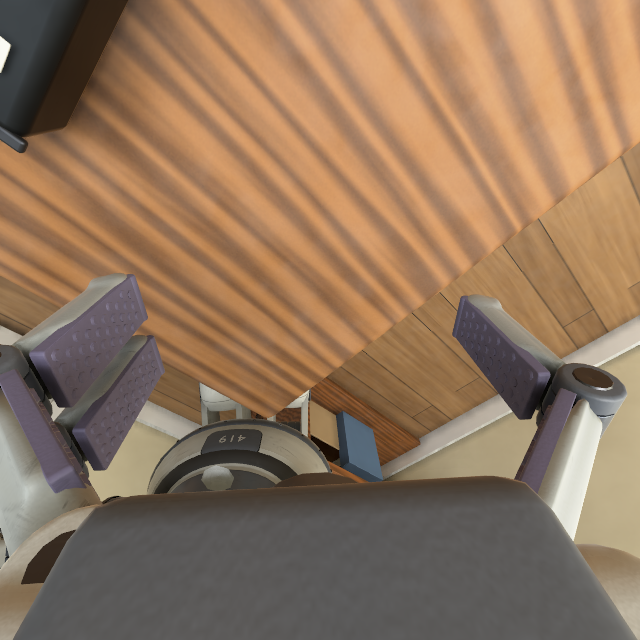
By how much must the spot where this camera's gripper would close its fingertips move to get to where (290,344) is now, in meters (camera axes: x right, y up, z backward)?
(-0.024, -0.025, -0.203)

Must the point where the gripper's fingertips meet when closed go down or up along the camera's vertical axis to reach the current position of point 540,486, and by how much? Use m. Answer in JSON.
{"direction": "down", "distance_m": 0.031}

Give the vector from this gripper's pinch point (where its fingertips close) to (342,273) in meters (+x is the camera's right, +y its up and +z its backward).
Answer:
(0.025, 0.041, -0.159)

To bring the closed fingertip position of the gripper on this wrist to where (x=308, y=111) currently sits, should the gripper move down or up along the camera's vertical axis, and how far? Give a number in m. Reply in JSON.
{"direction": "up", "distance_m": 0.138}

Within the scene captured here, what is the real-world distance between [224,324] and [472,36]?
279 millimetres

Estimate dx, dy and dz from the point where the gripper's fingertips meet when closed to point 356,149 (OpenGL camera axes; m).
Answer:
(0.031, 0.120, -0.102)

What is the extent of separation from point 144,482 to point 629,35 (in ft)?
5.406

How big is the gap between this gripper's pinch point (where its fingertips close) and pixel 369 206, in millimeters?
160

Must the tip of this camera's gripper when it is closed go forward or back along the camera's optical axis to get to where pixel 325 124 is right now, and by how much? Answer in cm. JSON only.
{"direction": "forward", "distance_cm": 9.2}

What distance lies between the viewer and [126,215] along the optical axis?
25.3 cm

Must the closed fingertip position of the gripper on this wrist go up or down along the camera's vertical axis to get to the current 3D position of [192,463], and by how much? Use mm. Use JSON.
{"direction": "down", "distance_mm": 219}

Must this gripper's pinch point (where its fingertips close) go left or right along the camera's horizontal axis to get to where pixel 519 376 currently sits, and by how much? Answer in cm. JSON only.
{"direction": "right", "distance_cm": 6.4}

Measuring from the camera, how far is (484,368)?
11.5 cm

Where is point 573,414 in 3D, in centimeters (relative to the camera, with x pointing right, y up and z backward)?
(5.9, -2.2, -7.7)

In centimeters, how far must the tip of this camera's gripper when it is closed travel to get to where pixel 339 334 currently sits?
20.1

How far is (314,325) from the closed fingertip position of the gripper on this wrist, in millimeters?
191

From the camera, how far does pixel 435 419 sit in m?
1.717

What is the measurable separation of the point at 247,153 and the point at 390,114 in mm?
101

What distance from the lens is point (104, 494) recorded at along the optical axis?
1.203 m

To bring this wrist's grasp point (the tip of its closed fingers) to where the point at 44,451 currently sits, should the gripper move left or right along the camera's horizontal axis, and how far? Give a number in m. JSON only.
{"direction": "left", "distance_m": 0.040}
